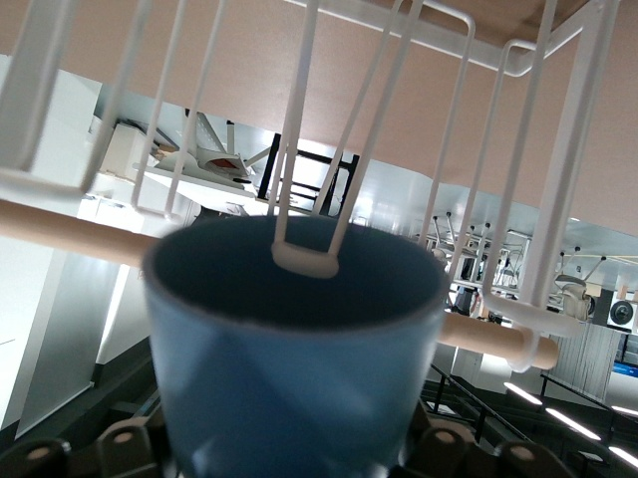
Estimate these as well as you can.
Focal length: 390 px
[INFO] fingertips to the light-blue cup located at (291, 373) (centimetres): 6.1
